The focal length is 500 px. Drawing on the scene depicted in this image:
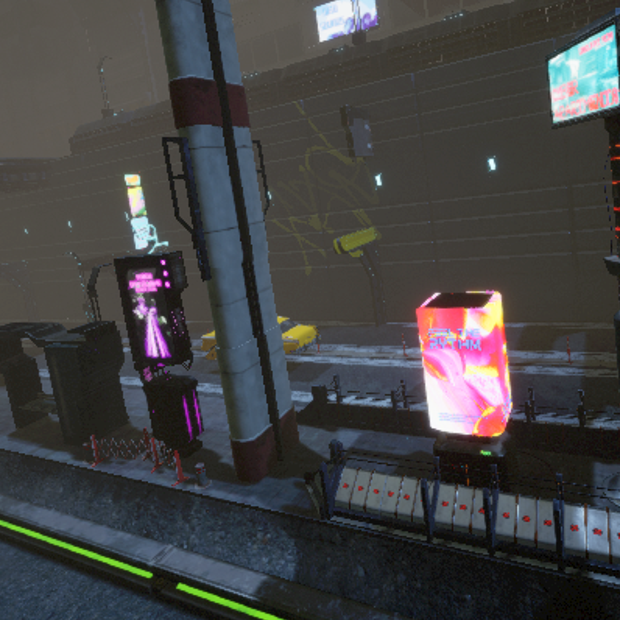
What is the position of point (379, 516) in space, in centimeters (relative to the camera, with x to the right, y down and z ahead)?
(151, 433, 1129)

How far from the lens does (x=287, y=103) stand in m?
25.2

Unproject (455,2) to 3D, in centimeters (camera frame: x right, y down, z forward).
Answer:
(1047, -2215, 3288)

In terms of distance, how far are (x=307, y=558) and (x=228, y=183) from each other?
880cm

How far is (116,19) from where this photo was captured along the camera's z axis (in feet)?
153

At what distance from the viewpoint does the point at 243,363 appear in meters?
12.9

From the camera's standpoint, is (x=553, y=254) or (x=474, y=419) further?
(x=553, y=254)

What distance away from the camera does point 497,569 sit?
32.1 ft

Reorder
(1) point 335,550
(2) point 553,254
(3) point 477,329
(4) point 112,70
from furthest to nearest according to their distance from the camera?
(4) point 112,70, (3) point 477,329, (2) point 553,254, (1) point 335,550

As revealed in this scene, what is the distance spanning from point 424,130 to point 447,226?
15.2 feet

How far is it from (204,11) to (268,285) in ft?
23.4

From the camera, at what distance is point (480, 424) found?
12501 millimetres

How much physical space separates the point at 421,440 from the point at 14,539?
1140cm

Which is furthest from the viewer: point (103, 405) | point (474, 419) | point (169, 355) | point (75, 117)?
point (75, 117)

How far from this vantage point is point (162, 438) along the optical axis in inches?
623

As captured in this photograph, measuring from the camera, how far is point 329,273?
27056mm

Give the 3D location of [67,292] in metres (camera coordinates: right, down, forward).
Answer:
(-18.45, -1.63, 39.11)

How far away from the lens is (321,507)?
11.7m

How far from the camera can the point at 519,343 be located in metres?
20.1

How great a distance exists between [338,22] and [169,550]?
38.1 metres

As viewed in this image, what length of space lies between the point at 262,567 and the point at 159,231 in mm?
25169

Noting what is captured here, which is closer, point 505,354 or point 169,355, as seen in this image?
point 169,355

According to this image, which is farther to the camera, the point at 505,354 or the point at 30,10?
the point at 30,10
